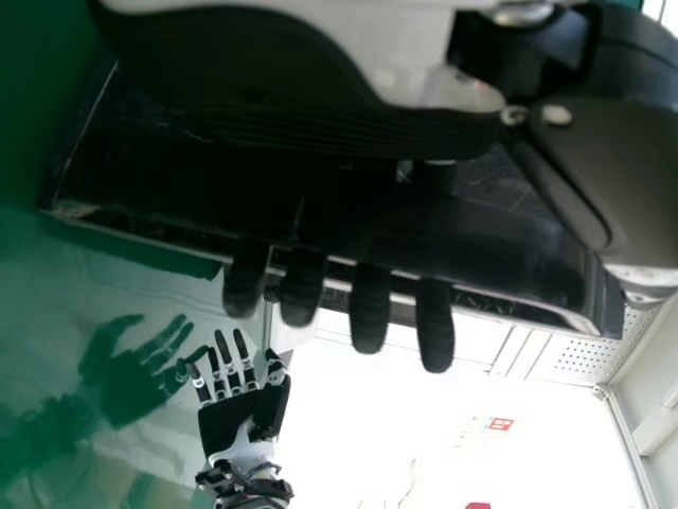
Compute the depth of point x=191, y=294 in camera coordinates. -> Close to 38.6 cm.
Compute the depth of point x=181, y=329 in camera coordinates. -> Close to 37.9 cm.
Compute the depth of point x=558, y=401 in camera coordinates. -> Close to 88.9 cm.
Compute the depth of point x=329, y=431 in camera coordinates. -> Close to 93.6 cm.
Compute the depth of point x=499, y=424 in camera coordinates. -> Close to 93.5 cm.
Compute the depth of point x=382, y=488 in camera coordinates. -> Close to 94.3 cm.
